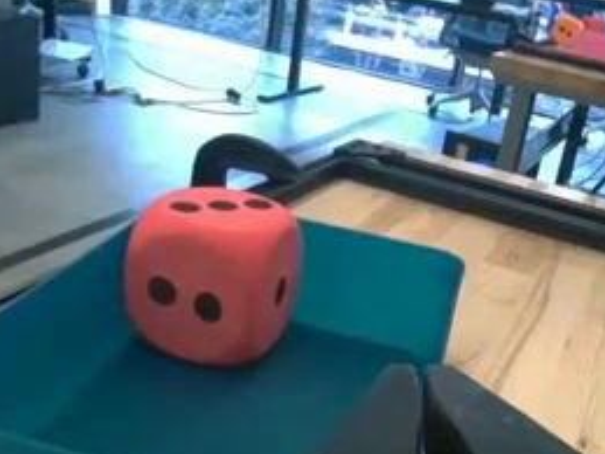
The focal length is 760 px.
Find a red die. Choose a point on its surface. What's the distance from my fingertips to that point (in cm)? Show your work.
Where the fingertips would meet: at (427, 394), depth: about 11.0 cm
Red die: at (216, 242), depth: about 39.2 cm
Forward = object depth - fingertip depth = 39.2 - 11.0 = 28.2 cm
Right of the fingertips: about -8.3 cm
Down from the fingertips: about -2.9 cm
Straight-line distance = sqrt(forward^2 + right^2 + down^2) = sqrt(28.2^2 + (-8.3)^2 + (-2.9)^2) = 29.5 cm
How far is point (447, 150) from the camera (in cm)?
253.9
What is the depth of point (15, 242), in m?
2.451
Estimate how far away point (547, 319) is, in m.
0.548
